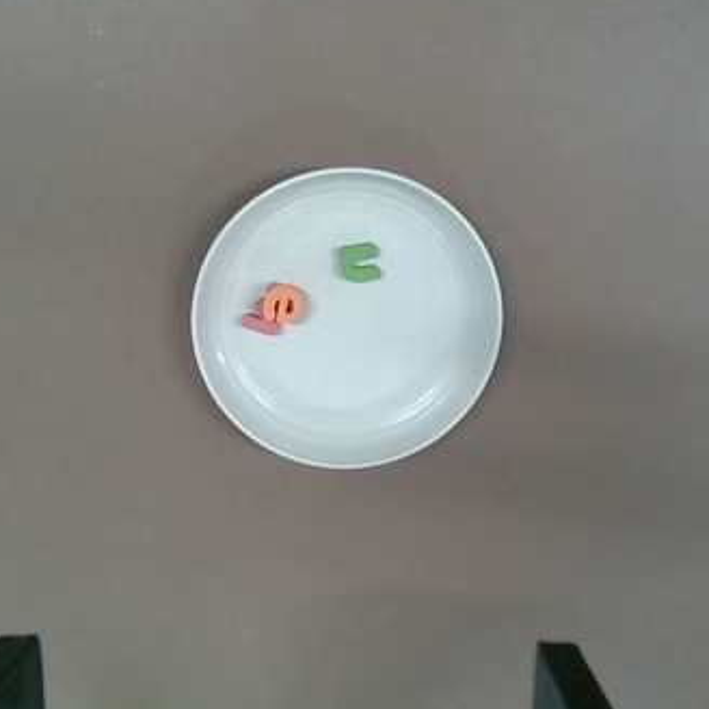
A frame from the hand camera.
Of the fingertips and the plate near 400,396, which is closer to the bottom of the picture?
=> The fingertips are closer to the bottom edge than the plate near 400,396.
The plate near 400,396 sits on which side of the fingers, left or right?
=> Easy: right.
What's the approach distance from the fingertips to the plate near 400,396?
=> The plate near 400,396 is 0.408 m ahead.
